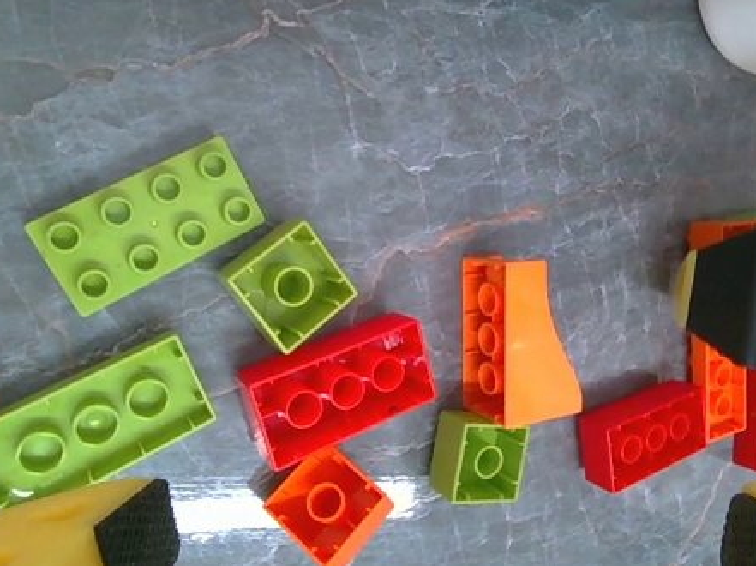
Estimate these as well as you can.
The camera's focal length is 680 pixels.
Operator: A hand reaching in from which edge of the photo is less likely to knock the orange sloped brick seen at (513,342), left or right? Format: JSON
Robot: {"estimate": "left"}
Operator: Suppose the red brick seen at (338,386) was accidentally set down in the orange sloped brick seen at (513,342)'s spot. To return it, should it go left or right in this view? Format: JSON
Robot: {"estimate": "left"}
